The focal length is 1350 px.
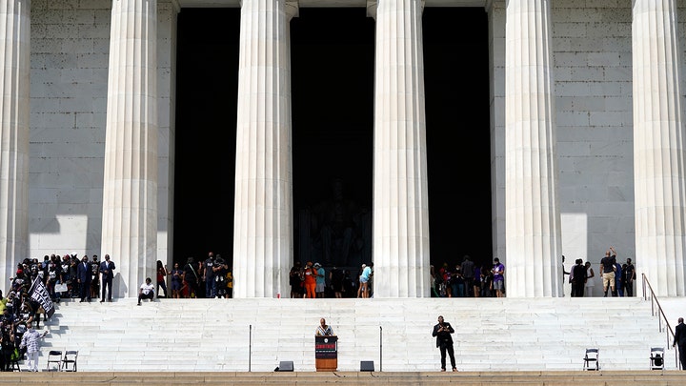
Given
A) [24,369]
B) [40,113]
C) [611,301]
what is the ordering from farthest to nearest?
1. [40,113]
2. [611,301]
3. [24,369]

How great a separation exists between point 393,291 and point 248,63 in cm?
1157

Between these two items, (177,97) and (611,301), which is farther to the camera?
(177,97)

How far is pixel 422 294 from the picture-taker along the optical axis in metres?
56.0

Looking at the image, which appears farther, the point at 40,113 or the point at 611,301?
the point at 40,113

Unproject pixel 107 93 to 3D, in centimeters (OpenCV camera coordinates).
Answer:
(-1124, -472, 6431)

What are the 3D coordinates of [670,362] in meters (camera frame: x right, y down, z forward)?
(11.52, 5.97, 47.50)

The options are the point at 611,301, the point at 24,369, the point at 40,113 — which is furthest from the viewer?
the point at 40,113

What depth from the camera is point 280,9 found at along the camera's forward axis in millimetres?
58500

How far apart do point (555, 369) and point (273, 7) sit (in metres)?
21.1

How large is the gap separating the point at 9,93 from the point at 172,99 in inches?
358

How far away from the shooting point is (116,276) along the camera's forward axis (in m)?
55.9

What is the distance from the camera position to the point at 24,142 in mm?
58531

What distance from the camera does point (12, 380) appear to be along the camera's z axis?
39156 millimetres

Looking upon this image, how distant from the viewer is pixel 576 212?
63.9 meters

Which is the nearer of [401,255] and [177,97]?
[401,255]

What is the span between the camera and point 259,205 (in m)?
56.5

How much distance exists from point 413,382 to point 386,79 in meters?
21.4

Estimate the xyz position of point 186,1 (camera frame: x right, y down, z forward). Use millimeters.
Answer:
(-7549, -9223, 65000)

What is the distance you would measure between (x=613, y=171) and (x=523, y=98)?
9038mm

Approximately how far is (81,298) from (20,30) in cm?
1271

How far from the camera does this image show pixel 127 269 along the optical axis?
184 ft

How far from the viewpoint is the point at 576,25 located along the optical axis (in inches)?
2562
